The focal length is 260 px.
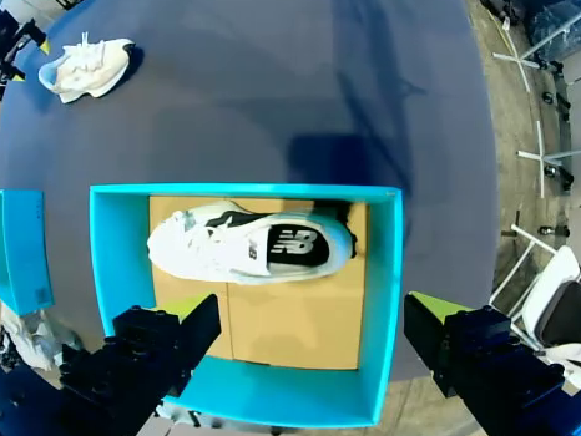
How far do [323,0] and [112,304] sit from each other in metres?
0.613

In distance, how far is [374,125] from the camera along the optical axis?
366 millimetres

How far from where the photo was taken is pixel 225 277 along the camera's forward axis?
0.306 meters

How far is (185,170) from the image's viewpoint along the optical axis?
40.2 cm

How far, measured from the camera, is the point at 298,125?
378mm

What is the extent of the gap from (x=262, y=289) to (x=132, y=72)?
1.605 feet

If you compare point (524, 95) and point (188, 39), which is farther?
point (524, 95)

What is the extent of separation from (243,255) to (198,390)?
238 mm

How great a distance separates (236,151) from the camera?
0.391 m

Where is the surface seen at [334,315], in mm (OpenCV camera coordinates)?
(66, 152, 384)

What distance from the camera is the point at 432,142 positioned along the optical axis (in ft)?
1.171

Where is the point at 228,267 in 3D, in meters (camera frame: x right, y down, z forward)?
(-0.072, 0.058, 0.299)

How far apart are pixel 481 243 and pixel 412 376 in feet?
0.882

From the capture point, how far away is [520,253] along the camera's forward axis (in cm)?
104.2

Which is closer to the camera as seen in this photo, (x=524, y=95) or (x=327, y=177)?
(x=327, y=177)

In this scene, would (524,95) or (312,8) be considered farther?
(524,95)

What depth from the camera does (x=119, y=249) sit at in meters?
0.330

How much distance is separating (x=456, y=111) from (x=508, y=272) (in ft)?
4.105

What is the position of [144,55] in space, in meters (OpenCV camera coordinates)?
(-0.312, -0.322, 0.404)

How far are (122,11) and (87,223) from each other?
526 millimetres

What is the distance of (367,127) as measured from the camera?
36.7 cm
